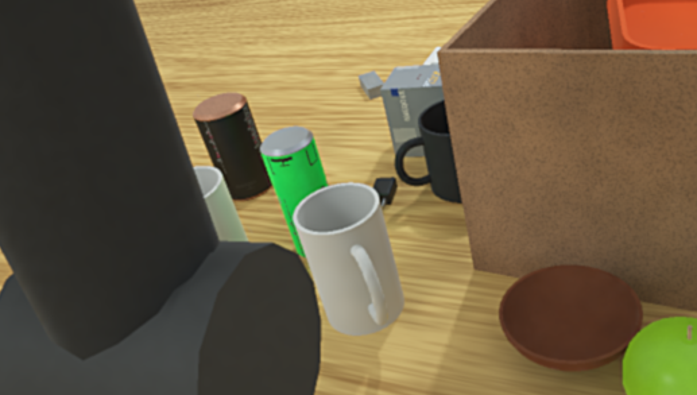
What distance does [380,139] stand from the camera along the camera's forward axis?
0.87m

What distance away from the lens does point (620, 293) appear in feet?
1.69

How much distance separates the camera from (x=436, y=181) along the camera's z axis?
715mm

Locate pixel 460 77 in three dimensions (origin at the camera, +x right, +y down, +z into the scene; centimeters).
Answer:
(8.6, -9.2, 50.0)

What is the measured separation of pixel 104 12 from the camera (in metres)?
0.24

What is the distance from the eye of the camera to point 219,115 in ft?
2.48

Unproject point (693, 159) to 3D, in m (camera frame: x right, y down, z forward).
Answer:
(0.237, -0.026, 0.439)

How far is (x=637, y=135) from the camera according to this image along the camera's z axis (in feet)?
1.48

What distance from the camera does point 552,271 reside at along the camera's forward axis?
546 mm

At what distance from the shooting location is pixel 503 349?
1.725 feet

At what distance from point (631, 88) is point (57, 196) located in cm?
36.0

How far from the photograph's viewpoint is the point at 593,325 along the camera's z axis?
1.700 ft

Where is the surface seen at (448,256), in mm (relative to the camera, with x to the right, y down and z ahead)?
(99, 58, 639)
